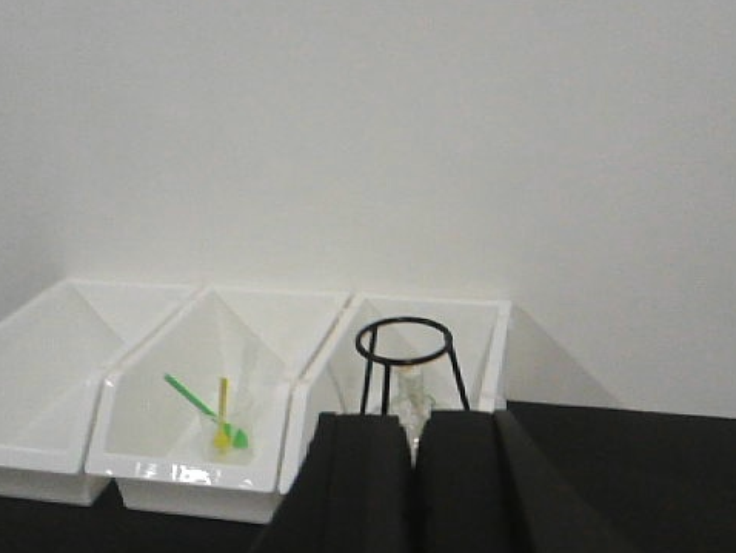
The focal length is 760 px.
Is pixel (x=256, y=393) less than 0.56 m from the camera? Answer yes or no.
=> No
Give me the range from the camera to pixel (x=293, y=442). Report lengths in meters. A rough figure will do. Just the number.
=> 0.58
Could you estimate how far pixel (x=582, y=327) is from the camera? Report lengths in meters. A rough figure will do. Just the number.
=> 0.72
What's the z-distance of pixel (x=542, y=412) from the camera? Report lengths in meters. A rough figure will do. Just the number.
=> 0.75
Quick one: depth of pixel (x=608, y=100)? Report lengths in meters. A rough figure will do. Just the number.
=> 0.64
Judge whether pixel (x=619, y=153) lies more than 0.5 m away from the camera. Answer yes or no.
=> Yes
